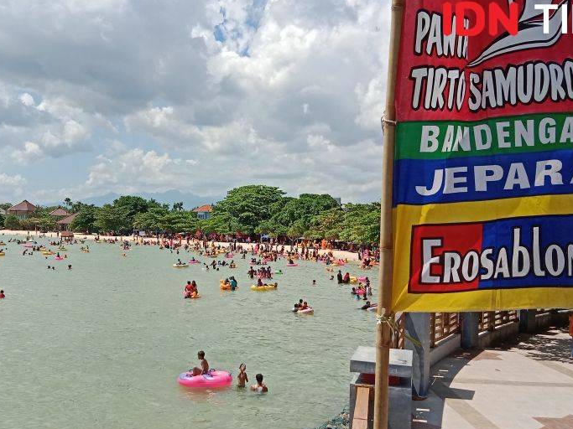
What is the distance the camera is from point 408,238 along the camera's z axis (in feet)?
15.1

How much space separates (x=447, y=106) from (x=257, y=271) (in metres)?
47.5

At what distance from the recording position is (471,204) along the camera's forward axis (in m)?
4.57

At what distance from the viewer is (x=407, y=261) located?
15.1 ft

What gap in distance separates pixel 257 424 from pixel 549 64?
11.7 m

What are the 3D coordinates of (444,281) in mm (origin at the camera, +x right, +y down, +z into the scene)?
(1370, 592, 4587)

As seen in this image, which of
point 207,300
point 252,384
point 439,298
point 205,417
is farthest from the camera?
point 207,300

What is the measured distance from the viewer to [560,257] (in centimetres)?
449

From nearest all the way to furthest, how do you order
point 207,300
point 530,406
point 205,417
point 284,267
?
point 530,406, point 205,417, point 207,300, point 284,267

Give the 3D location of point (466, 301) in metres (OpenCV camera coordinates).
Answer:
(1.55, 0.75, 4.54)

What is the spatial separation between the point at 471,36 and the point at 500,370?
10138mm

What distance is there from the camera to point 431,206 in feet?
15.1

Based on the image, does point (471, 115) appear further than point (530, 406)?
No

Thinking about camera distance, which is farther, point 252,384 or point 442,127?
point 252,384

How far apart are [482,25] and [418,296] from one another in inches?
96.2

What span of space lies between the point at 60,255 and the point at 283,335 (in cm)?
5847

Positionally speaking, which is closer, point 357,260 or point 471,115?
point 471,115

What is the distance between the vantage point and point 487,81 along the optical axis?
15.3 feet

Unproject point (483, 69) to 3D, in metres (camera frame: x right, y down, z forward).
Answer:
(1.73, -1.27, 4.68)

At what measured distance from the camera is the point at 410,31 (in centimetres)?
458

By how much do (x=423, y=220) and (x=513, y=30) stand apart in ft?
5.95

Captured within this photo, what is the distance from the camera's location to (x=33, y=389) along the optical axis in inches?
630

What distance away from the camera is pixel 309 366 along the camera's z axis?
19.2 meters
